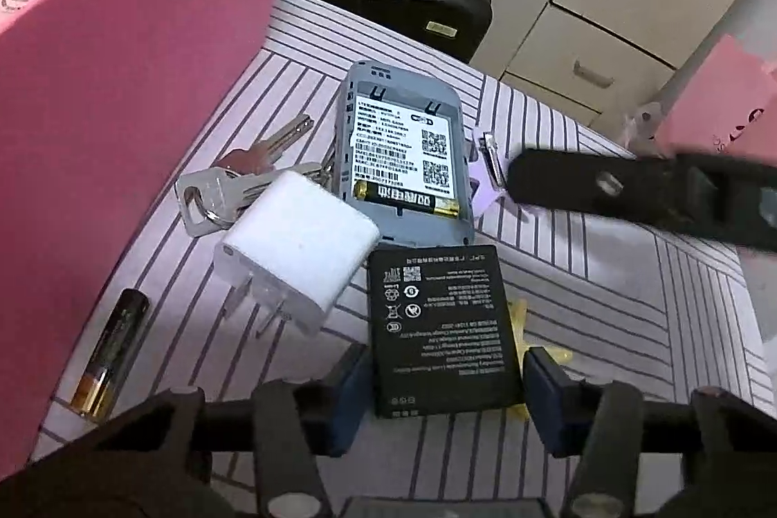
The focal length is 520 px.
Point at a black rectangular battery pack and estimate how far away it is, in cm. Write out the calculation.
Position in the image: (441, 333)
Edge pixels: (371, 334), (510, 324)
Apparent size = √((510 - 371)² + (334 - 324)²) = 139 px
Actual size ≈ 4.7 cm
Depth = focal length × actual size / apparent size = 520 × 4.7 / 139 = 17.6 cm
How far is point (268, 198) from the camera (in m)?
0.17
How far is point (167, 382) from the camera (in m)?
0.14
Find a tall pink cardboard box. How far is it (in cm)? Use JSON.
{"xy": [26, 167], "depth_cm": 7.2}
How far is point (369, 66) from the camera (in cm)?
23.0
